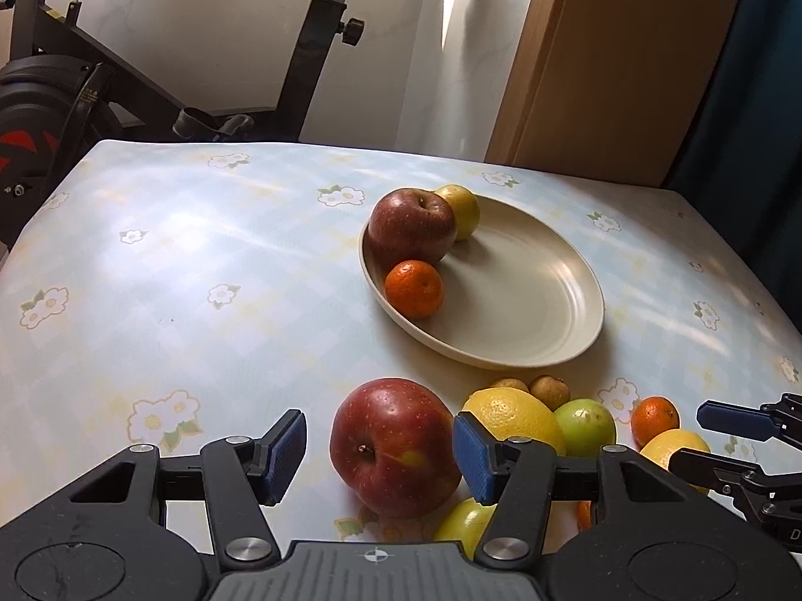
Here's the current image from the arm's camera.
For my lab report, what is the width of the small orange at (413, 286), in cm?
Around 4.0 cm across.
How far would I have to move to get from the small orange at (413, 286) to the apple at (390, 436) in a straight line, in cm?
Approximately 12.3 cm.
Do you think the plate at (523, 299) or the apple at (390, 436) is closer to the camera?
Going with the apple.
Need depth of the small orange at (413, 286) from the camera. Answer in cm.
It's roughly 28.0 cm from the lens.
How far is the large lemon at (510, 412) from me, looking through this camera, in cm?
It's roughly 20.2 cm from the lens.
